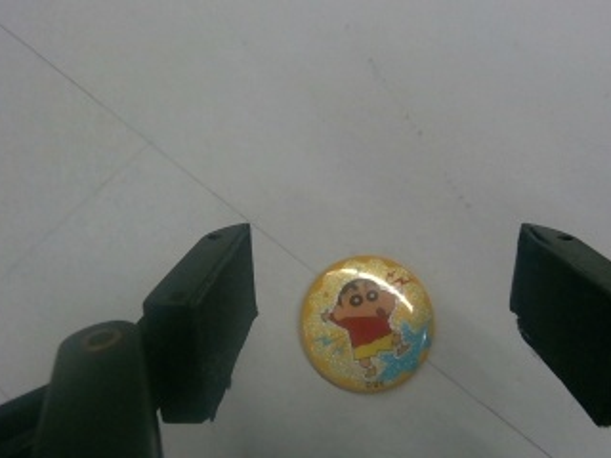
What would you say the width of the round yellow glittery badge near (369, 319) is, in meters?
0.043 m.
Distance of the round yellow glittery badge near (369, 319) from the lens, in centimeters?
13.7 cm.
